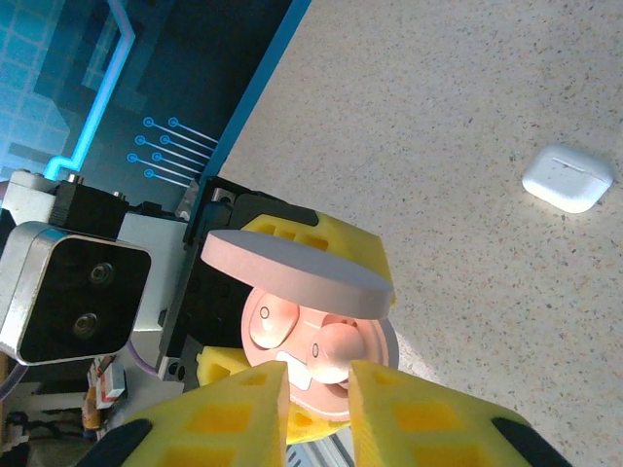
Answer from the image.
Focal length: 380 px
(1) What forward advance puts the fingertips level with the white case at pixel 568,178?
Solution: Along where the gripper points, the separation between its tips and the white case at pixel 568,178 is 8.7 in.
